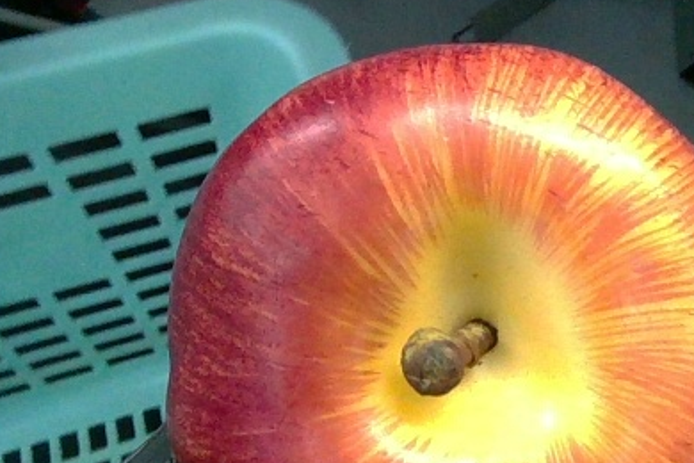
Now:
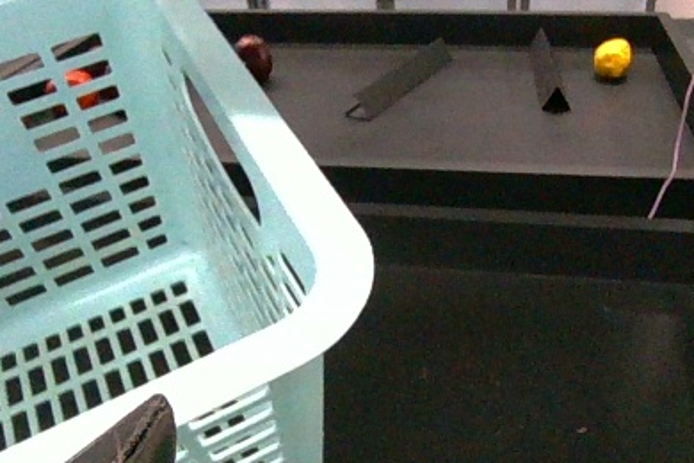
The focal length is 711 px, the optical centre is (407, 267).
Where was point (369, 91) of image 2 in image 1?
[484, 17]
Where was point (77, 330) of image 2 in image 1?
[128, 424]
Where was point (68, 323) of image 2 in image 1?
[120, 411]
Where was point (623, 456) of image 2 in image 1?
out of view
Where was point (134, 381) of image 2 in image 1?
out of view
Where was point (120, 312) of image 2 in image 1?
hidden
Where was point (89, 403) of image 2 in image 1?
out of view
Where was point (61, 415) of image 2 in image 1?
out of view
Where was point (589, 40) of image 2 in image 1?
out of view
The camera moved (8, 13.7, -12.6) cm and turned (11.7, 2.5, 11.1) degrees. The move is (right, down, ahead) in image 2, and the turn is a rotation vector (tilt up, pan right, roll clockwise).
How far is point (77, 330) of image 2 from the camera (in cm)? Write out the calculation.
Same point in image 1: (128, 424)
Lens distortion: small
Without the rotation = (128, 424) rotated by (-11.7, -2.5, -11.1) degrees = (122, 651)
Disparity in y = 651 - 330 = 321 px
Pixels from centre = 651 - 267 = 384 px
Depth = (focal length * move down - pixels from centre * move ahead) / disparity = (711 * 13.7 - 384 * (-12.6)) / 321 = (9740.7 - (-4838.4)) / 321 = 14579.1 / 321 = 45.4 cm
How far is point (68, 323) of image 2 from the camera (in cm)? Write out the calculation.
Same point in image 1: (120, 411)
Lens distortion: small
Without the rotation = (120, 411) rotated by (-11.7, -2.5, -11.1) degrees = (111, 637)
Disparity in y = 637 - 323 = 314 px
Pixels from centre = 637 - 267 = 370 px
Depth = (focal length * move down - pixels from centre * move ahead) / disparity = (711 * 13.7 - 370 * (-12.6)) / 314 = (9740.7 - (-4662)) / 314 = 14402.7 / 314 = 45.9 cm
